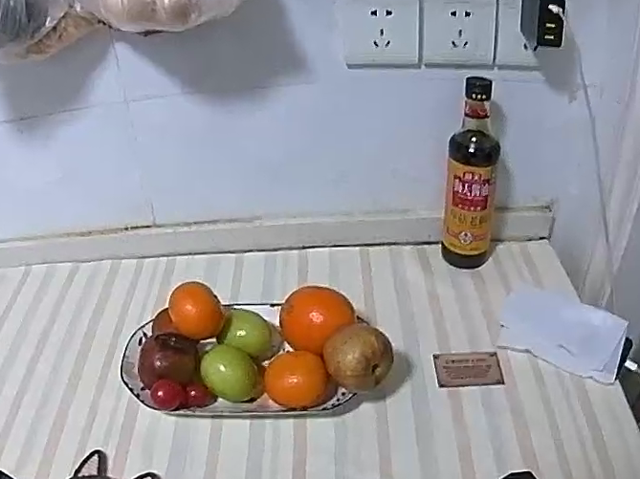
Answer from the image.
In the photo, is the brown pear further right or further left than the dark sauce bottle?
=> left
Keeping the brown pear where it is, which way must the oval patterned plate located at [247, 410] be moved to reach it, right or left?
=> right
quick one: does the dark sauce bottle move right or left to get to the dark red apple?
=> left
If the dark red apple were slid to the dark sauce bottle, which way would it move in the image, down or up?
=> up
